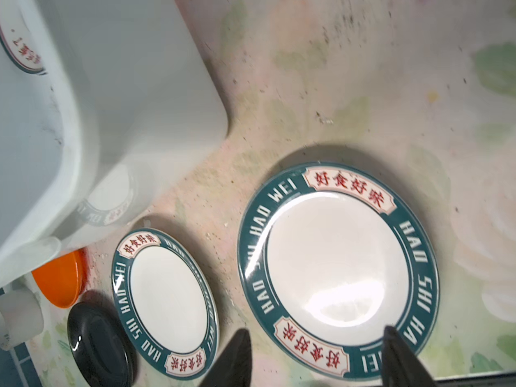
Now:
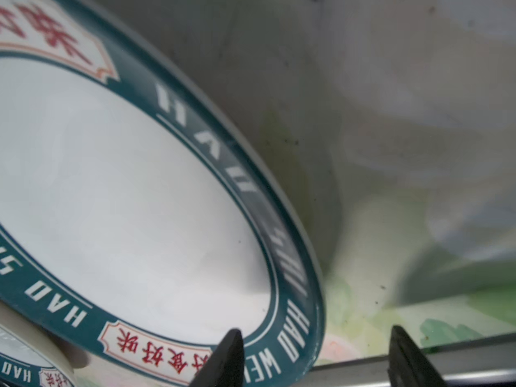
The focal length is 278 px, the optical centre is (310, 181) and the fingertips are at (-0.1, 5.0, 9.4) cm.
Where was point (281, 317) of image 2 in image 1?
[404, 326]
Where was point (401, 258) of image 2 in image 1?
[468, 311]
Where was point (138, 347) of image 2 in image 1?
[294, 338]
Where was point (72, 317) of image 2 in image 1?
[266, 307]
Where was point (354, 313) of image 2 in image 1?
[436, 342]
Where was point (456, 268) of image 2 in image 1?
[493, 321]
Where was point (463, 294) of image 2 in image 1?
[494, 338]
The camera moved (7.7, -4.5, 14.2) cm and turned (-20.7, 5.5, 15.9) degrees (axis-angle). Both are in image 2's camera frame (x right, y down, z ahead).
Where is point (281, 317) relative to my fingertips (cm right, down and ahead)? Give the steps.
Match in image 1: (404, 326)
Lens distortion: small
Corrected for the turn = (404, 326) rotated by (20.7, -5.5, -15.9) degrees = (387, 190)
Shift in y = 190 - 317 = -127 px
Pixels from centre = 190 - 181 = 9 px
Depth = (focal length × move down - pixels from centre × move ahead) / shift = (278 × (-4.5) - 9 × 14.2) / (-127) = (-1251 - 127.8) / (-127) = -1378.8 / (-127) = 10.9 cm
Right of the camera ≈ -1.2 cm
Down from the camera ≈ 5.0 cm
From the fingertips = (right, down, depth) - fingertips = (-1.2, 5.0, 10.9) - (-0.1, 5.0, 9.4) = (-1.1, 0.0, 1.5) cm
Between the fingers? maybe
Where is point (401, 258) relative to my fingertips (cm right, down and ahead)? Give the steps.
Match in image 1: (468, 311)
Lens distortion: small, but non-square pixels can throw off triangulation
Estimated depth ≈ 8.9 cm
Right of the camera ≈ 2.9 cm
Down from the camera ≈ 2.3 cm
From the fingertips = (right, down, depth) - fingertips = (2.9, 2.3, 8.9) - (-0.1, 5.0, 9.4) = (3.0, -2.7, -0.5) cm
Between the fingers? no
